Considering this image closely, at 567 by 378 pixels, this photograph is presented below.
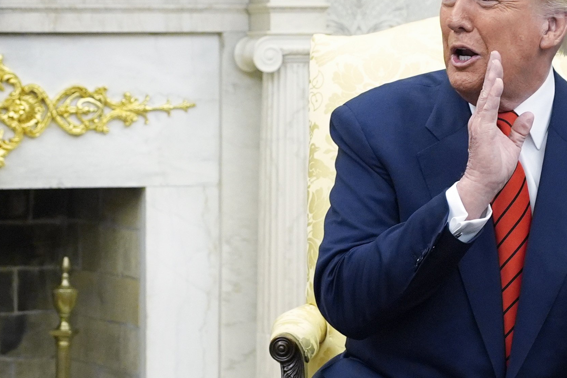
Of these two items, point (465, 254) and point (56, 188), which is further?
point (56, 188)

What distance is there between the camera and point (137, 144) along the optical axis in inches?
143

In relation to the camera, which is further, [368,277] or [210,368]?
[210,368]

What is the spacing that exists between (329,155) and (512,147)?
2.12 feet

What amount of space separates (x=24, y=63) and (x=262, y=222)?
665 mm

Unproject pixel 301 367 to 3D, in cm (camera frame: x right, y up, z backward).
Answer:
(3, -27, -232)

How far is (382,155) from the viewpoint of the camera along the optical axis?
87.4 inches

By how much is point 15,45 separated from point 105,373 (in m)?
0.92

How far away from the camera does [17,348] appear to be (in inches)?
157

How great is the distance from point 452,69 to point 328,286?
352 millimetres

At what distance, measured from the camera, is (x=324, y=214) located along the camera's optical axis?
2599 mm

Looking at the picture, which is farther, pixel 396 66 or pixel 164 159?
pixel 164 159

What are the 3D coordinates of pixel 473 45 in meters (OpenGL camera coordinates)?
(0.26, 0.20, -2.18)

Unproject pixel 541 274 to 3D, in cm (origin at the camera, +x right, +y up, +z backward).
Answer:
(35, -12, -215)

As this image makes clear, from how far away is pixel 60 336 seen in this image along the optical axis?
3726 millimetres

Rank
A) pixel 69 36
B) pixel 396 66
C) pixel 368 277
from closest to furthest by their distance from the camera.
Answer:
1. pixel 368 277
2. pixel 396 66
3. pixel 69 36

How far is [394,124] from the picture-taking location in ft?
7.39

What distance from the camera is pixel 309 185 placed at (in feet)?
8.63

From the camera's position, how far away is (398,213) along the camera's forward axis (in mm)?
2211

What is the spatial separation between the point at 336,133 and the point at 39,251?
1880 millimetres

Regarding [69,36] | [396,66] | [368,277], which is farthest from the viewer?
[69,36]

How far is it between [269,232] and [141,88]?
45cm

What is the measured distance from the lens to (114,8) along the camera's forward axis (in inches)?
141
